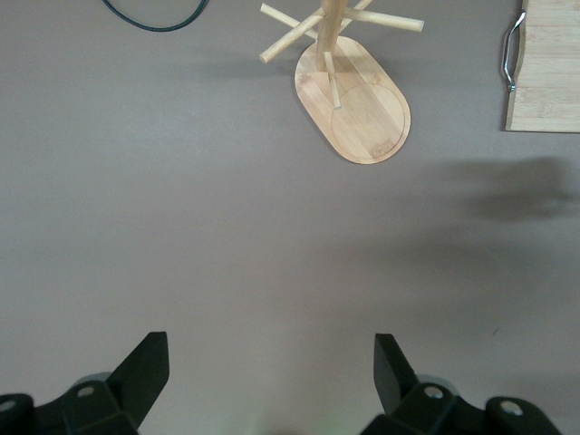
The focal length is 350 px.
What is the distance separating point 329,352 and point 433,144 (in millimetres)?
416

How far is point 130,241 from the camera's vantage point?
2.074 feet

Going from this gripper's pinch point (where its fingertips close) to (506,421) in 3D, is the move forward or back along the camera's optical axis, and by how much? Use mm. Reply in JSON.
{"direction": "back", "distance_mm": 74}

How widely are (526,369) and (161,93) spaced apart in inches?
32.45

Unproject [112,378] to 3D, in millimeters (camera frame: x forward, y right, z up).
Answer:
(117, -60, -53)

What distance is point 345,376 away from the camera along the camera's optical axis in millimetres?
667

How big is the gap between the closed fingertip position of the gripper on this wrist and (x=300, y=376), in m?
0.56

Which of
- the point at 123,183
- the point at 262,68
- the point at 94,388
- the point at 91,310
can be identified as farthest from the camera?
the point at 91,310

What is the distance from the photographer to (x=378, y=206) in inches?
23.87

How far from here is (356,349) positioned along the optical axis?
0.66 metres

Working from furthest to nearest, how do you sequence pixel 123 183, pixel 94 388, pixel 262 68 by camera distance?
pixel 123 183 > pixel 262 68 > pixel 94 388

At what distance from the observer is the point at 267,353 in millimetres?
664

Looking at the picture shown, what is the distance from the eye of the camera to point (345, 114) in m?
0.57

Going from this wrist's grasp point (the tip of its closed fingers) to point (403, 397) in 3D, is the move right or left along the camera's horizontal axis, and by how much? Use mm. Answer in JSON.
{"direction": "right", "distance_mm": 46}

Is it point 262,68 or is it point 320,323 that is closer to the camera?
point 262,68

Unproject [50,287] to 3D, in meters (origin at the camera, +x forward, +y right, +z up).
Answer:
(0.653, -0.455, -0.124)

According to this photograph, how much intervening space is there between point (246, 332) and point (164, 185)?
1.004 ft

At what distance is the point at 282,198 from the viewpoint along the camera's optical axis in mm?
609

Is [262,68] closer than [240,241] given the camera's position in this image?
Yes

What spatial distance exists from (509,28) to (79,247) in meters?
0.82

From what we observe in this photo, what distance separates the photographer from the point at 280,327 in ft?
2.14

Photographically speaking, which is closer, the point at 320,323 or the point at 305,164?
the point at 305,164

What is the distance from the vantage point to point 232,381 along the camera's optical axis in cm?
67.7

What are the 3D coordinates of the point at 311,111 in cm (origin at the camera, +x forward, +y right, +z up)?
(57.2, 3.0, 18.0)

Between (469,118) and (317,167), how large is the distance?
0.862 ft

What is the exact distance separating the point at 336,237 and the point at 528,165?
13.57 inches

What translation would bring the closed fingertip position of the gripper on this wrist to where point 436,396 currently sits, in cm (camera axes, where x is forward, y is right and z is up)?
(-6.2, 5.2, 1.1)
